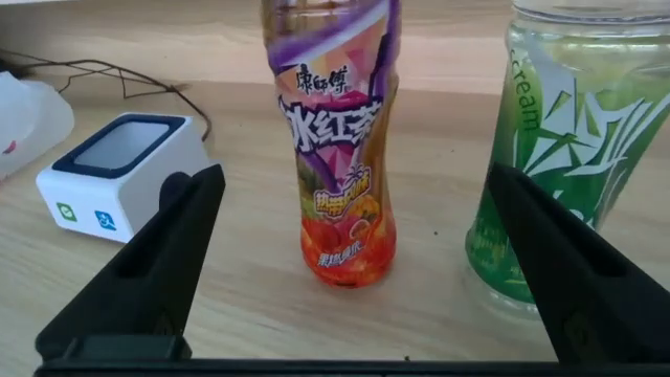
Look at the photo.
Tell me the distance between point (348, 179) and point (546, 222). Report lengths in inches. Answer in JSON. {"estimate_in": 4.0}
Tell me the distance from the viewpoint to point (220, 265). Report lengths in inches. Answer in JSON. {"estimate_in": 10.3}
Camera-to-point (423, 178) range (inches)? Answer in JSON. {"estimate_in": 12.6}
is point (455, 266) further away than 20 in from cam
Answer in JSON. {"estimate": false}
Could you check which is nearer to the camera, point (441, 35) or point (546, 222)? Answer in JSON. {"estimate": "point (546, 222)"}
Can you measure point (441, 35) to point (220, 265) (inches)? Answer in JSON. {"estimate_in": 14.9}
please estimate depth for point (491, 31)
Report lengths in inches. Answer in JSON. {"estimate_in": 16.2}
If you measured straight from point (455, 266) to point (491, 31) with a ruler, what would you get (inches)? Answer in JSON. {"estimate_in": 12.5}
